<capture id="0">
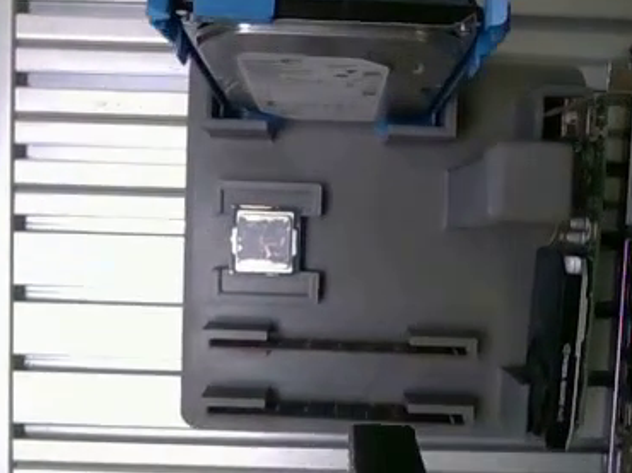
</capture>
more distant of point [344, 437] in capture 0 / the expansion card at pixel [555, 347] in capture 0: Point [344, 437] in capture 0
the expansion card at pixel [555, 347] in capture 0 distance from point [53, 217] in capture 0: 27.3 cm
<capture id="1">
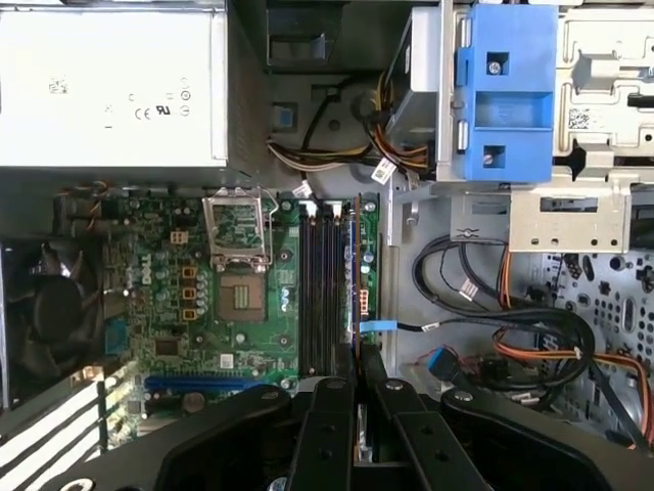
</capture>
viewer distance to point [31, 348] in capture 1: 23.2 cm
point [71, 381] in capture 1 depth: 31.8 cm
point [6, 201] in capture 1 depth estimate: 23.8 cm
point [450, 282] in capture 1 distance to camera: 36.2 cm
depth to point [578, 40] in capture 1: 19.6 cm
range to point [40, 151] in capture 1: 20.5 cm
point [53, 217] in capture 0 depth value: 37.9 cm
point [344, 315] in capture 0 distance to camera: 36.7 cm
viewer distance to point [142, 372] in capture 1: 35.9 cm
